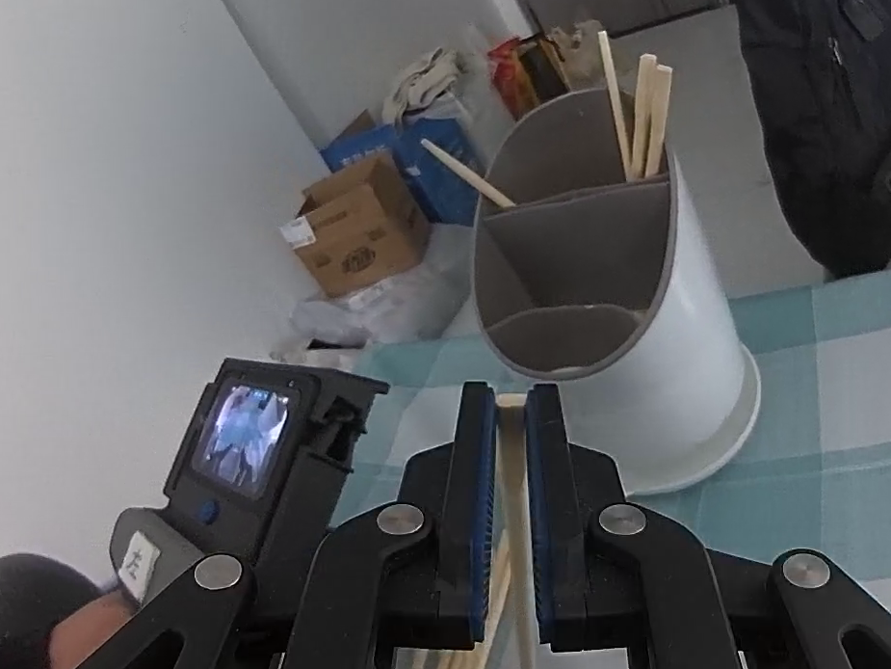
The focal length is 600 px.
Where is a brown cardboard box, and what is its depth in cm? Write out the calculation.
Position in the image: (358, 227)
Edges: (301, 260), (412, 197)
Apparent size = sqrt((412 - 301)^2 + (260 - 197)^2) = 128 px
Actual size: about 29.4 cm
Distance from the camera = focal length * actual size / apparent size = 600 * 29.4 / 128 = 137.8 cm
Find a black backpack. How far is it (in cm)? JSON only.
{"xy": [834, 36], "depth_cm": 36.3}
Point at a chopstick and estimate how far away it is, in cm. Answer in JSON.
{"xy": [497, 197], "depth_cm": 30.2}
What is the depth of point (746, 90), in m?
1.54
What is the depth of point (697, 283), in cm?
24.3
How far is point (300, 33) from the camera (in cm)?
153.1
